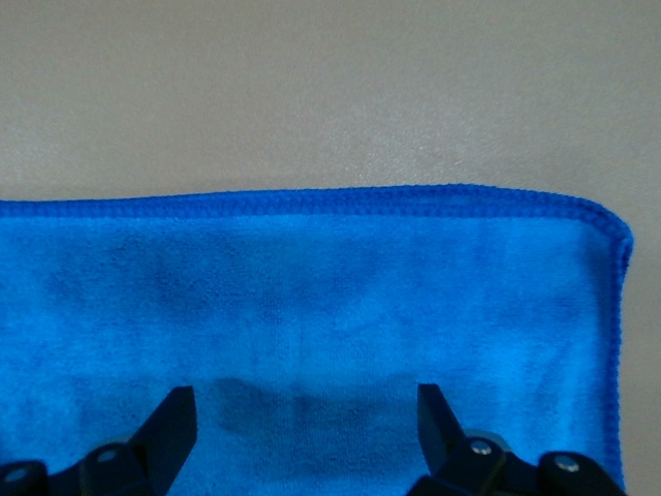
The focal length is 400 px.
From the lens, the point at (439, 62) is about 15cm away.
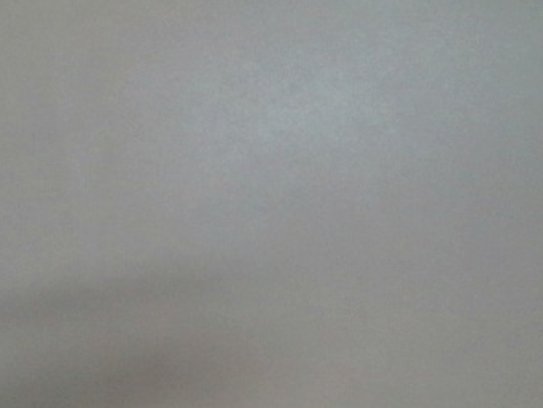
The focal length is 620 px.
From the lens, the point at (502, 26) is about 64cm away.
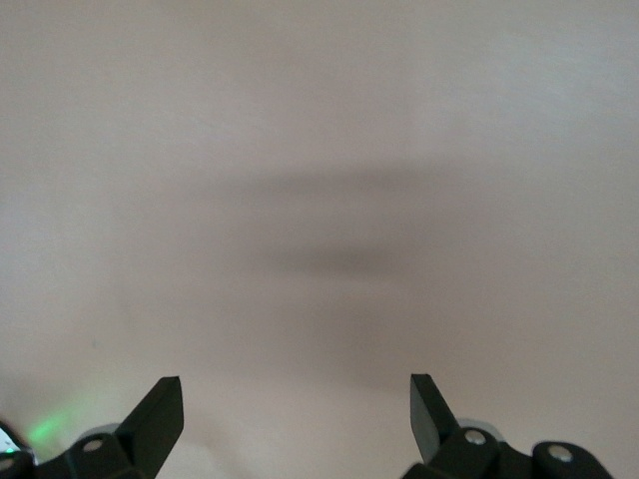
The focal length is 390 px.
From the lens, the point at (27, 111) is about 61cm away.
